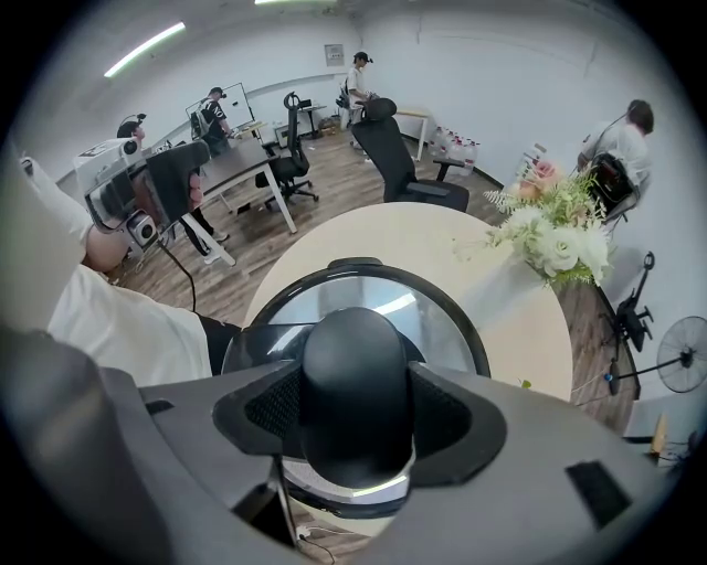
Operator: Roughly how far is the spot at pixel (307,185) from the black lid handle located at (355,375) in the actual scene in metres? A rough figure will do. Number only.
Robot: 2.5
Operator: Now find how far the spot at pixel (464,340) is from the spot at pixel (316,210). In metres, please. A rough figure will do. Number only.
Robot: 1.9
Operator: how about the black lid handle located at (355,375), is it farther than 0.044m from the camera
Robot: yep
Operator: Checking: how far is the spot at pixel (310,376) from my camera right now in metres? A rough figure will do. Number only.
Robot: 0.1
